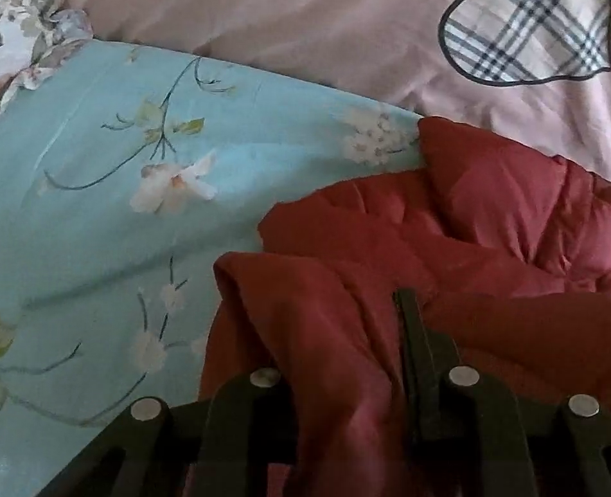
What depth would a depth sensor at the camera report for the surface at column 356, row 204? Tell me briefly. Roughly 29.3 centimetres.
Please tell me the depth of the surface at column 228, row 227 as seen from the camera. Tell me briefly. It's 30.7 centimetres away.
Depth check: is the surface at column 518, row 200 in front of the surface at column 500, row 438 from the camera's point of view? no
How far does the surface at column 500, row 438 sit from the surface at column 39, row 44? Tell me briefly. It's about 48.4 centimetres.
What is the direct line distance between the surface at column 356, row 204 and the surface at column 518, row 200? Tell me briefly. The distance is about 13.7 centimetres.
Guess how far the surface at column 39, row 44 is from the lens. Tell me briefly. Depth: 31.6 centimetres.
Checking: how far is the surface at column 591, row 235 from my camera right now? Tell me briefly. Maybe 30.6 centimetres.
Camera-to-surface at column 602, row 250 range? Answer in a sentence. The camera is 30.9 centimetres from the surface at column 602, row 250.
